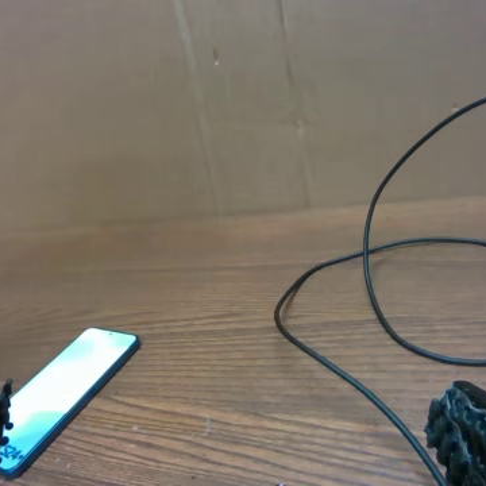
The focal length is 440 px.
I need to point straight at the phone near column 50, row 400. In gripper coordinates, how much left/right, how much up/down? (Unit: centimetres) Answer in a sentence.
The alignment correction needed for the phone near column 50, row 400 in the end effector's frame is 15.8 centimetres to the left and 21.3 centimetres down.
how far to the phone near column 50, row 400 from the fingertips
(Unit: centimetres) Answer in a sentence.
The phone near column 50, row 400 is located 34.1 centimetres from the end effector's fingertips.
